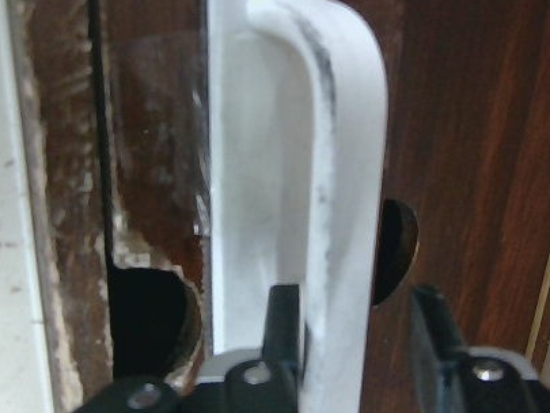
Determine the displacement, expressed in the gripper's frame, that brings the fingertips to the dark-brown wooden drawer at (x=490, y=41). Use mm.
41 millimeters right, 67 millimeters up, 45 millimeters forward.

